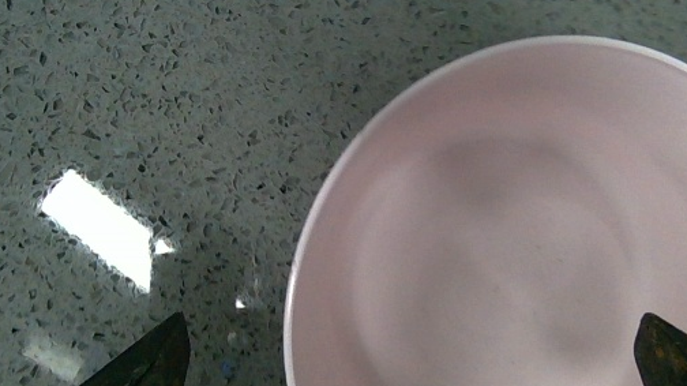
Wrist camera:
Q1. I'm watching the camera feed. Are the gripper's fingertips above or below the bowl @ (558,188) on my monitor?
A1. In the photo, the gripper's fingertips are below the bowl @ (558,188).

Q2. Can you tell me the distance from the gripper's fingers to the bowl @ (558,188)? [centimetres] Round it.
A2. The bowl is 8 cm away.

